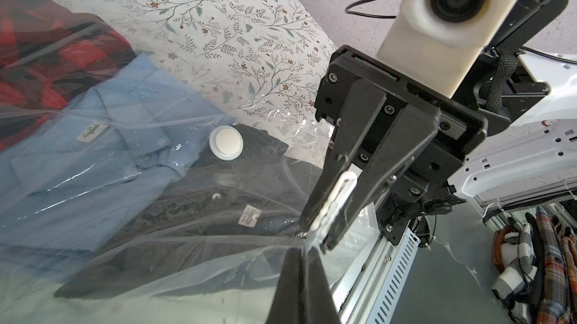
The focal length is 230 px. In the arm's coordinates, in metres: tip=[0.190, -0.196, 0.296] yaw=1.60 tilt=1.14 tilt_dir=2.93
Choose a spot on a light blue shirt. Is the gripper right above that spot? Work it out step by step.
Light blue shirt: pixel (84, 174)
Going straight down, the gripper lands at: (208, 287)
Error right in the image ~ -0.178 m
Error up in the image ~ 0.110 m
Image right, in the arm's axes = (cos(yaw), sin(yaw)) = (cos(1.60), sin(1.60)) = (-0.029, 1.000)
Image up, in the arm's axes = (-sin(yaw), cos(yaw)) = (-1.000, -0.029)
Move = error right * image right + error up * image up = -0.178 * (-0.029, 1.000) + 0.110 * (-1.000, -0.029) = (-0.105, -0.181) m
Goal = tip + move = (0.190, -0.196) + (-0.105, -0.181) = (0.085, -0.377) m
Length of the move = sqrt((-0.105)**2 + (-0.181)**2) = 0.209 m
Lined up (within 0.02 m)? 0.209 >= 0.02, so no
